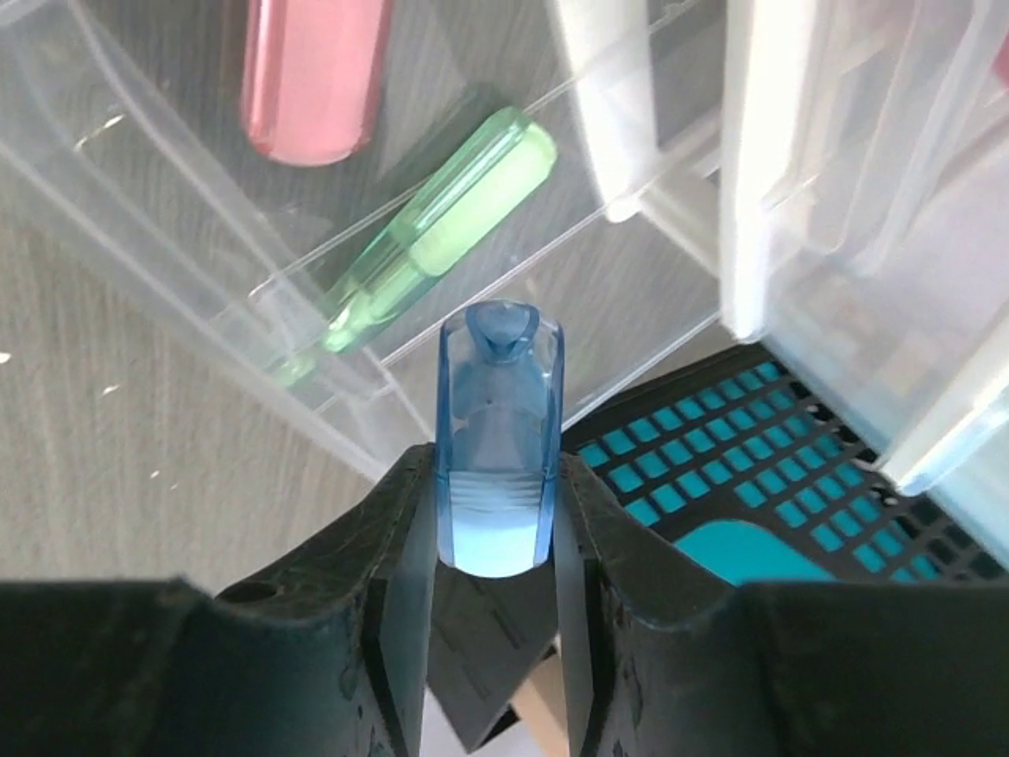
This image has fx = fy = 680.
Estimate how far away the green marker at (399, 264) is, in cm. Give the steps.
True span ≈ 8.6 cm
Edges: (321, 343), (538, 127)
Span in pixels = √((538 − 321)² + (343 − 127)²) = 306 px
Distance from the camera = focal length × true span ÷ span in pixels = 680 × 8.6 ÷ 306 = 19.1 cm
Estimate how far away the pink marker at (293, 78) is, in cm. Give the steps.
True span ≈ 2.6 cm
Edges: (245, 74), (378, 86)
Span in pixels = √((378 − 245)² + (86 − 74)²) = 134 px
Distance from the camera = focal length × true span ÷ span in pixels = 680 × 2.6 ÷ 134 = 13.2 cm
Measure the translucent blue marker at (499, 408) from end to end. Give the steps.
True span ≈ 5.4 cm
Edges: (492, 576), (504, 302)
Span in pixels = √((504 − 492)² + (576 − 302)²) = 274 px
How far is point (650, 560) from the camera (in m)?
0.083
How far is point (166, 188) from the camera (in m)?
0.153
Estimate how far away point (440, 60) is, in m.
0.171
